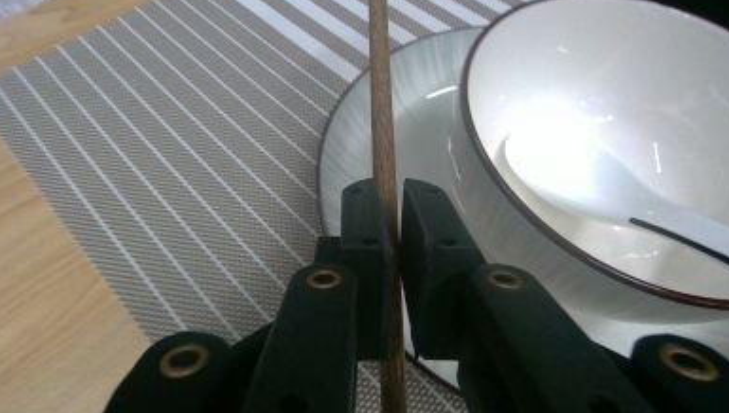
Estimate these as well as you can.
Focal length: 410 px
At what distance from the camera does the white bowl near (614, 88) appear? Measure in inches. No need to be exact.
Roughly 6in.

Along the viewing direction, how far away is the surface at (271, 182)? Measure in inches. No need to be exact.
The depth is 7in.

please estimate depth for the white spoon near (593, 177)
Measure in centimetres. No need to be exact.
Depth: 15cm.

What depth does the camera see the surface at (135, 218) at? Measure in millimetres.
It's about 177mm away.

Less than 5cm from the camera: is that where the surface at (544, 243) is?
no

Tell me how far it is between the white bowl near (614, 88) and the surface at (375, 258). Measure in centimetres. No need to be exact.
About 13cm apart.

